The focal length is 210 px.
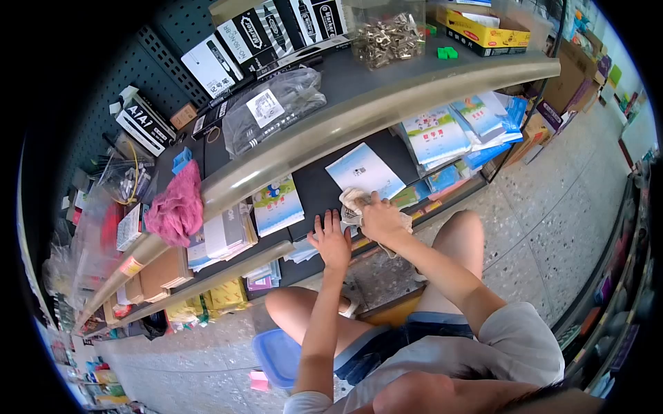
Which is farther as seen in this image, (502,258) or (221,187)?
(502,258)

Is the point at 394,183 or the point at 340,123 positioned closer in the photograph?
the point at 340,123

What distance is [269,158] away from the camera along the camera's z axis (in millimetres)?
247

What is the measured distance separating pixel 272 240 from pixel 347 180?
0.265 m

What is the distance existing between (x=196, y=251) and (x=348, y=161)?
1.894 feet

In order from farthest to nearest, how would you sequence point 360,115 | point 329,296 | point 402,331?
point 402,331 → point 329,296 → point 360,115

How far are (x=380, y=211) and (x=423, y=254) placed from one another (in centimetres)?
12.8

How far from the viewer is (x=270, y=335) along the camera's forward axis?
95.3cm

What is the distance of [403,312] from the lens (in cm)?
59.0

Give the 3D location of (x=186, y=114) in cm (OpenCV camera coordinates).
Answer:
(-33.5, -20.8, 33.4)

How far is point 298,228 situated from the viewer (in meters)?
0.564

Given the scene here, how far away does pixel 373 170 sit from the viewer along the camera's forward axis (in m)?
0.575

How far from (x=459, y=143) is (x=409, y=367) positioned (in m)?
0.544

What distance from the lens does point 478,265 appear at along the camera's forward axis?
47.0 centimetres

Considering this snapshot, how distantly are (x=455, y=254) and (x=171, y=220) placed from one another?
61.7cm

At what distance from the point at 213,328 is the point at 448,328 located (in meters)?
1.350

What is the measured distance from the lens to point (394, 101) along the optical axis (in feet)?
0.790

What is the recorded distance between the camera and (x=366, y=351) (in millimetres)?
460

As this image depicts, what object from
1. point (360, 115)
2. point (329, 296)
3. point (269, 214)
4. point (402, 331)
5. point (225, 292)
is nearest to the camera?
point (360, 115)

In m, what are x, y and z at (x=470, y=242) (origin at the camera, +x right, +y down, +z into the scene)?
(0.342, 0.085, 0.480)

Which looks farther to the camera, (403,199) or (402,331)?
(403,199)

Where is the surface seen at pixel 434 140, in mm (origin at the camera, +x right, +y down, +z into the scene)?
(252, -189, 516)

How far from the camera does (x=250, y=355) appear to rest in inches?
37.88
